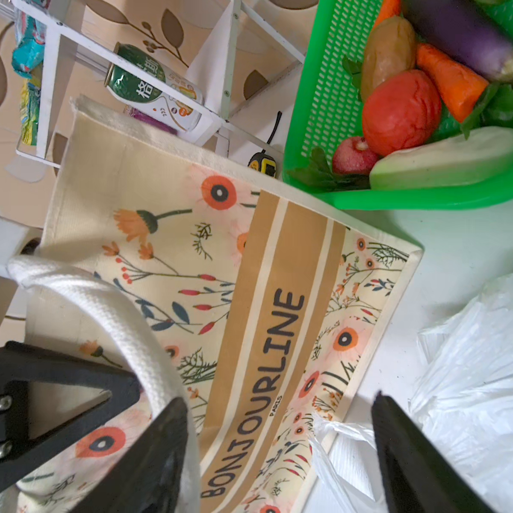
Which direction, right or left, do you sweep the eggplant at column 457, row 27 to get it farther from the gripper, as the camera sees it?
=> right
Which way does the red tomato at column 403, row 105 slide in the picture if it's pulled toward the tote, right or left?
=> left
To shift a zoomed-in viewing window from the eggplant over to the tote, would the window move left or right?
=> left
